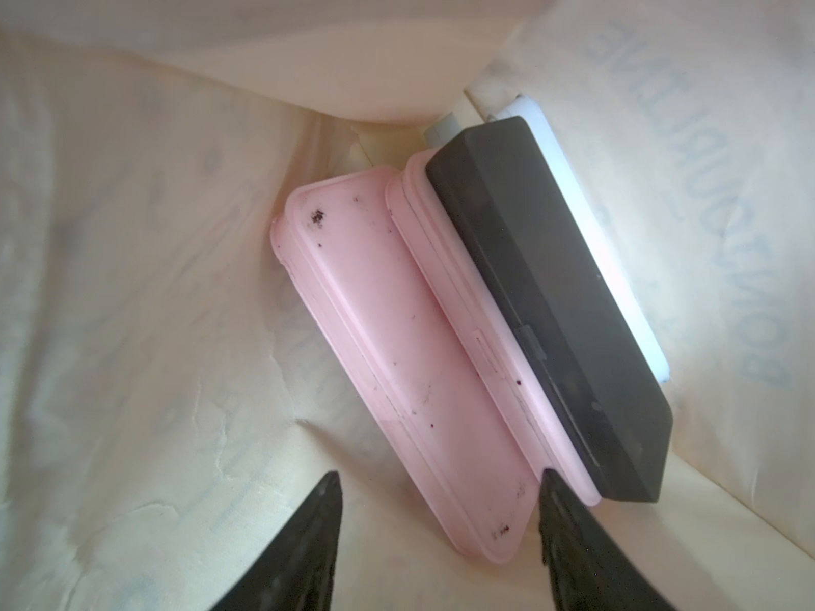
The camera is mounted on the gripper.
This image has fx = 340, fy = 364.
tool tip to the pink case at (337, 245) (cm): 11
